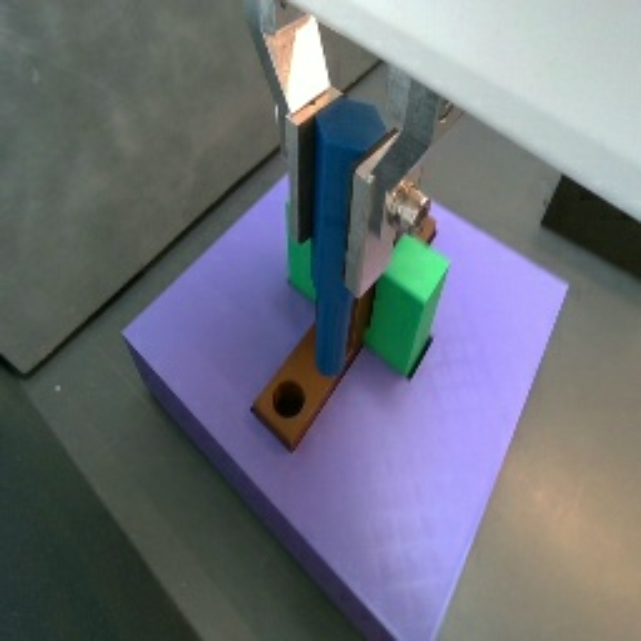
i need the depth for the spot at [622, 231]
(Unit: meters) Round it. It's roughly 0.36 meters from the lens.
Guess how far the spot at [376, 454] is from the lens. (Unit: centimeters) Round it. 22 centimeters or so.
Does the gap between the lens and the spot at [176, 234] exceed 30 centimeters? Yep.
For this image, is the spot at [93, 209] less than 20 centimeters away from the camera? Nope.
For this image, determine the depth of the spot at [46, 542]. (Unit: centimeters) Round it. Maybe 18 centimeters.
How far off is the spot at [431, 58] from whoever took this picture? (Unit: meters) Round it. About 0.07 meters.
